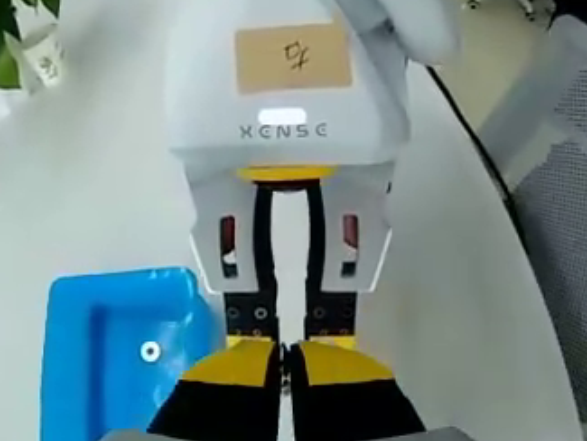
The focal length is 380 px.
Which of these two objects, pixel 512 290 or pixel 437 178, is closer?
pixel 512 290

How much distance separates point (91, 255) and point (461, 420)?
0.336 metres

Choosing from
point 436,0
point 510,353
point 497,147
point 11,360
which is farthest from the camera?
point 497,147

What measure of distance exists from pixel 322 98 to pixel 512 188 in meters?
0.347

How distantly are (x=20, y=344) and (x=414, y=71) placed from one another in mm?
509

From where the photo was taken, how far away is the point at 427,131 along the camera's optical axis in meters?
0.359

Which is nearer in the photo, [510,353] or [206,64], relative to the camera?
[206,64]

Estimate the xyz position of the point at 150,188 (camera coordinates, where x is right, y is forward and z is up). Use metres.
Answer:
(-0.139, 0.355, 0.029)

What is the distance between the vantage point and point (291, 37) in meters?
0.077

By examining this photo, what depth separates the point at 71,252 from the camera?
32.5 cm

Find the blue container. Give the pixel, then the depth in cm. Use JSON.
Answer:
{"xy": [105, 358], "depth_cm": 26.7}

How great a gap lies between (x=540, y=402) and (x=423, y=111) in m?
0.301

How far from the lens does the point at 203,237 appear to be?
158 mm

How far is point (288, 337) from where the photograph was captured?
27.2cm

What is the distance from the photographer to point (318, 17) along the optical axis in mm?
76

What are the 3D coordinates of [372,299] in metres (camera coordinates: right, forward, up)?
(0.060, 0.281, -0.060)

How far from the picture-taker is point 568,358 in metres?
0.262

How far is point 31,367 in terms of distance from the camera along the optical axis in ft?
0.867
